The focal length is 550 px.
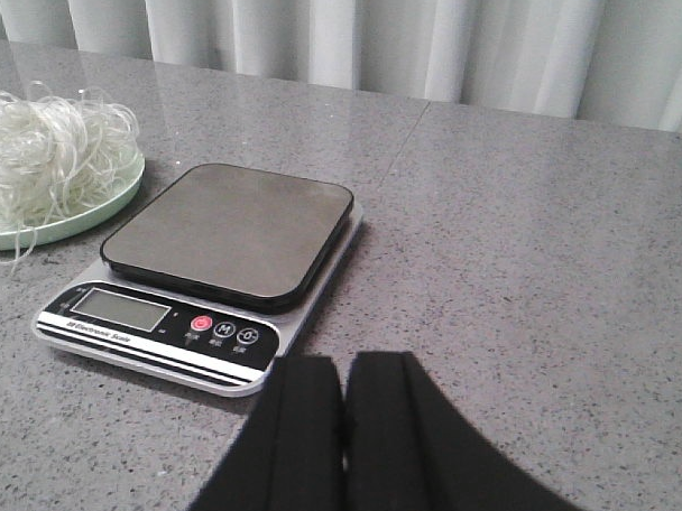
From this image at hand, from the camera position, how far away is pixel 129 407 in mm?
292

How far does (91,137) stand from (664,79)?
23.23 inches

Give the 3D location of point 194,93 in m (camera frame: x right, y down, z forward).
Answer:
(-0.180, -0.200, 0.677)

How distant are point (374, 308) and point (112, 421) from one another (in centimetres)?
16.7

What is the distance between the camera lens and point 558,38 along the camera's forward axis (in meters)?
0.61

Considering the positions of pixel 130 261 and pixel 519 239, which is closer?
pixel 130 261

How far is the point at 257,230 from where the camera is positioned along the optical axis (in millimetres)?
371

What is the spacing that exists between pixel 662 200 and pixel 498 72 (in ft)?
0.87

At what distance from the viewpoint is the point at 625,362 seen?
332 mm

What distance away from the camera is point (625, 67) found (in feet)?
2.06

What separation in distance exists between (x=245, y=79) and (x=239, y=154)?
0.740 feet

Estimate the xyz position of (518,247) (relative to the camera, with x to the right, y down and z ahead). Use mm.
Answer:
(136, -7, 427)

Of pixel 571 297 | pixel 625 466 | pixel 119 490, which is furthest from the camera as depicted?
pixel 571 297

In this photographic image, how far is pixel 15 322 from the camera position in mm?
342

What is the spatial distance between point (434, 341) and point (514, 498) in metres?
0.27

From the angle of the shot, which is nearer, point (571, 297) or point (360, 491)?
point (360, 491)

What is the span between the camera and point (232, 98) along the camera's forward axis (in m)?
0.67

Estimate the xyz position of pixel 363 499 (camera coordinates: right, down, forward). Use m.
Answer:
(0.003, 0.033, 0.075)

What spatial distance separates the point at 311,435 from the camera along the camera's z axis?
85 mm

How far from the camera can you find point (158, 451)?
272 millimetres

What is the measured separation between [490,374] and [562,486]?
0.07 m

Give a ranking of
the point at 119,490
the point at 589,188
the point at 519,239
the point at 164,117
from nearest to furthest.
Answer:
1. the point at 119,490
2. the point at 519,239
3. the point at 589,188
4. the point at 164,117

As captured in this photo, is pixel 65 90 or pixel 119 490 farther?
pixel 65 90
